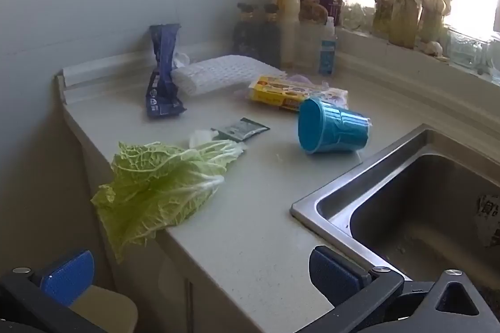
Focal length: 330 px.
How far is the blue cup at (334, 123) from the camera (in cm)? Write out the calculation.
True span: about 5.7 cm
Opposite edges: (334, 105), (334, 151)
Apparent span = 151 - 105 = 46 px
Distance = focal length * true span / apparent span = 330 * 5.7 / 46 = 40.9 cm
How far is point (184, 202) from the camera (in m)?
0.309
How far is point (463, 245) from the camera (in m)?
0.438
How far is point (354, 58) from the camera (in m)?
0.658
